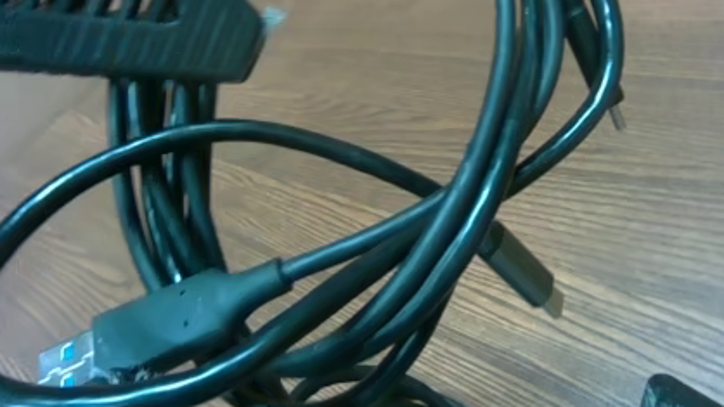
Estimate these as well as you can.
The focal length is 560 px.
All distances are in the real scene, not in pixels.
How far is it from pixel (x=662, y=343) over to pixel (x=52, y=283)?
about 59.4 cm
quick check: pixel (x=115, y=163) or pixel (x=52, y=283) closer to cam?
pixel (x=115, y=163)
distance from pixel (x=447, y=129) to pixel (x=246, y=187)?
about 22.0 cm
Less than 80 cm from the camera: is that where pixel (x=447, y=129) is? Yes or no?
yes
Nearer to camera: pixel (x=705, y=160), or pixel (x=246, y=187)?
pixel (x=705, y=160)
